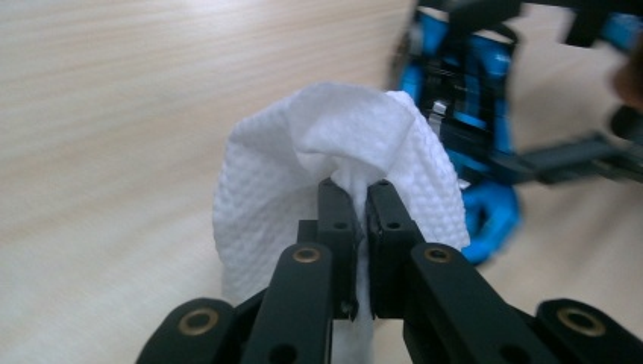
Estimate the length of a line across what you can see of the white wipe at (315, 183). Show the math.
Actual size ≈ 6.8 cm
Opposite edges: (215, 209), (442, 152)
Size in pixels = √((442 - 215)² + (209 - 152)²) = 234 px
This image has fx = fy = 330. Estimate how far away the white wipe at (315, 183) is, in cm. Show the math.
Depth = focal length × actual size / size in pixels = 330 × 6.8 / 234 = 9.6 cm
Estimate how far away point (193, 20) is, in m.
0.179
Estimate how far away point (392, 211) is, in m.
0.077
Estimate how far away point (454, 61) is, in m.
0.172
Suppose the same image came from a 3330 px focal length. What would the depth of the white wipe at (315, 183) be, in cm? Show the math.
Depth = focal length × actual size / size in pixels = 3330 × 6.8 / 234 = 96.8 cm
